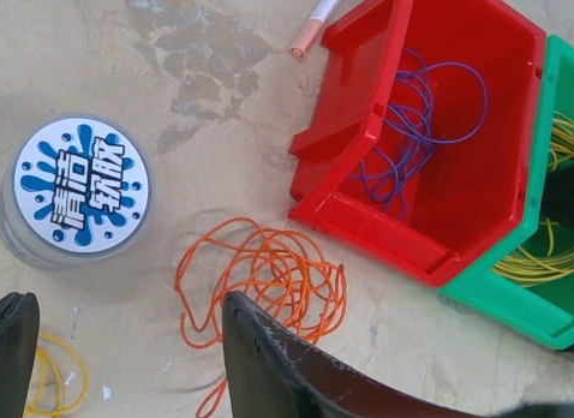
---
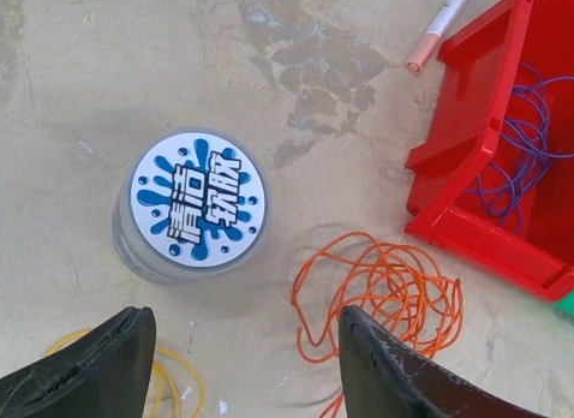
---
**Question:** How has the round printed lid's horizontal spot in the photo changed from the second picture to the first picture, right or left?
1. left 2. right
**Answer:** 1

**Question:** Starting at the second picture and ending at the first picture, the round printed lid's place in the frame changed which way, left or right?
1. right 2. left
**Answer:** 2

